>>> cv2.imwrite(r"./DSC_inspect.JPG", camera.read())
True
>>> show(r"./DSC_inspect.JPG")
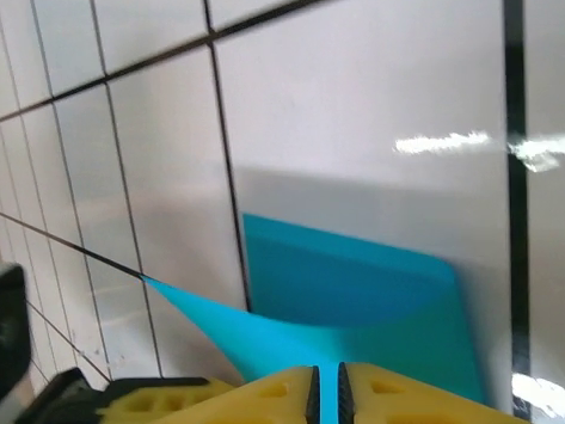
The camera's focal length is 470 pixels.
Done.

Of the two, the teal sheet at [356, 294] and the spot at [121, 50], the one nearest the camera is the teal sheet at [356, 294].
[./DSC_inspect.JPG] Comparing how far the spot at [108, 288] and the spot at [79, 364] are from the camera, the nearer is the spot at [108, 288].
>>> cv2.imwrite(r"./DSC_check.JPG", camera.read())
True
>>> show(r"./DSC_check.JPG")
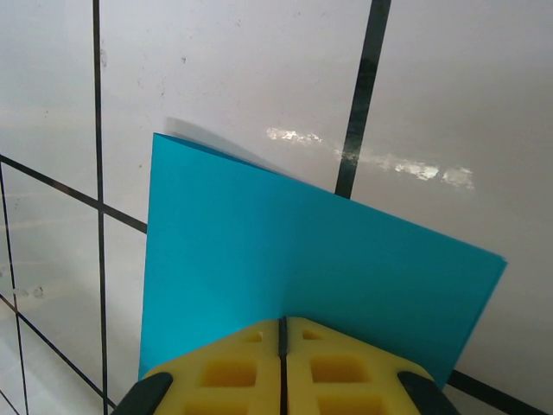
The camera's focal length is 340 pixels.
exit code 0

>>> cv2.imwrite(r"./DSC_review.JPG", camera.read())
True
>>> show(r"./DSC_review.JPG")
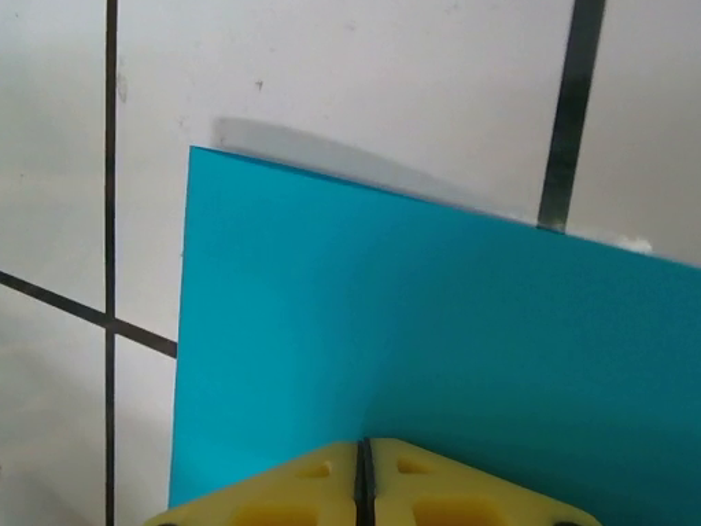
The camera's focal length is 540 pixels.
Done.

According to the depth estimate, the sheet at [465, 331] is 8 centimeters from the camera.
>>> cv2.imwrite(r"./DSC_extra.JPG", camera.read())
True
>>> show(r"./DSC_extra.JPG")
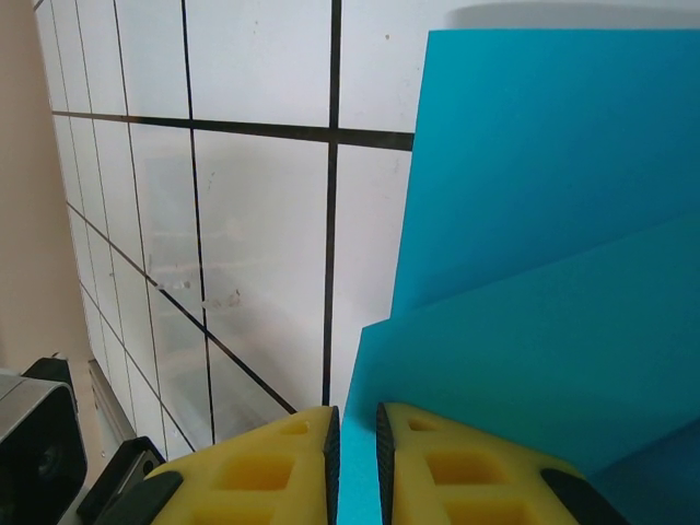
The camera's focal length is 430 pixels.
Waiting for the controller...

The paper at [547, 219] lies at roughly 7 centimeters from the camera.
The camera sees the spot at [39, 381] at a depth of 12 centimeters.
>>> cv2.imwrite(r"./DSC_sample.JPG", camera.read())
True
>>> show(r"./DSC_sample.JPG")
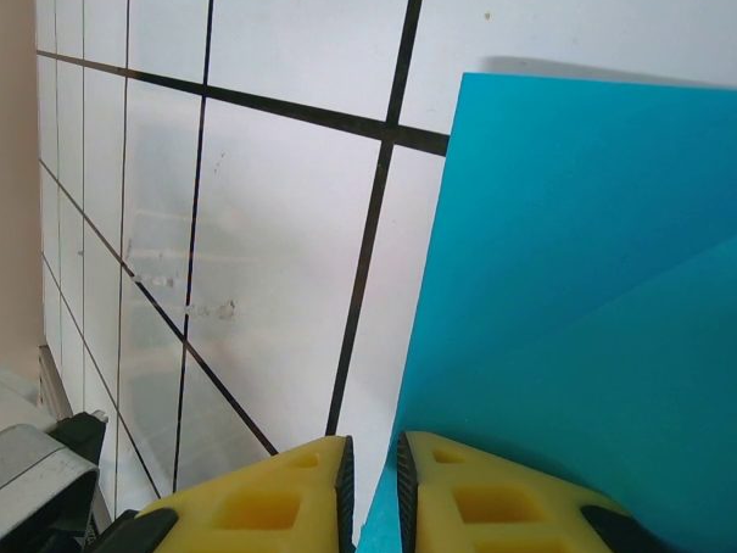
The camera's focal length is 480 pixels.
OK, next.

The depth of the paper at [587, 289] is 6 centimeters.
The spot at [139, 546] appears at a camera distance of 6 centimeters.
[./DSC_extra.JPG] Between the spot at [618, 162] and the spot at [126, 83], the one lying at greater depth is the spot at [126, 83].
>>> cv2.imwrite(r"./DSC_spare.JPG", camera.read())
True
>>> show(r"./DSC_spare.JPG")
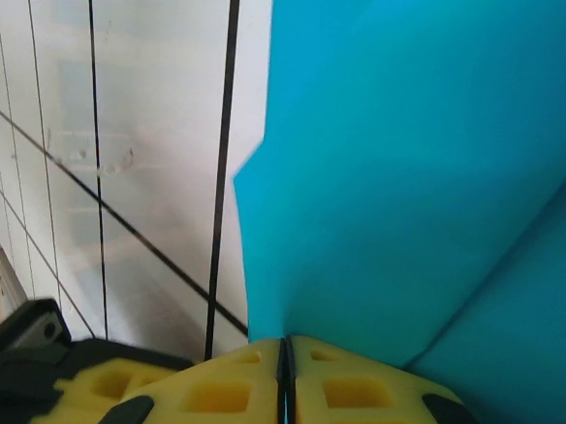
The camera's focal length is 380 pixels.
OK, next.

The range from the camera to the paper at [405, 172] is 7 centimeters.
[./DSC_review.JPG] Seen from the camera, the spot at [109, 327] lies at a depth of 13 centimeters.
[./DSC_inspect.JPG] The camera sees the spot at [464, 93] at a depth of 9 centimeters.
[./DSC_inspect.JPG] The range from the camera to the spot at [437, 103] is 9 centimeters.
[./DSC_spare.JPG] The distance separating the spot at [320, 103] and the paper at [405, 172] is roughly 2 centimeters.
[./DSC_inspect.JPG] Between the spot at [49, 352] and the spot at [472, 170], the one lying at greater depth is the spot at [49, 352].
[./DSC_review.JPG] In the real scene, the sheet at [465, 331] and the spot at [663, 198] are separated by 3 centimeters, point to point.
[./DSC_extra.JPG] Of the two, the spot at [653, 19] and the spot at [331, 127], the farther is the spot at [331, 127].
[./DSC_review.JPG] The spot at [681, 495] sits 7 centimeters from the camera.
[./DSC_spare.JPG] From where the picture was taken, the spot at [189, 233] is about 13 centimeters away.
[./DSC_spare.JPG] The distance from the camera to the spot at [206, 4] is 10 centimeters.
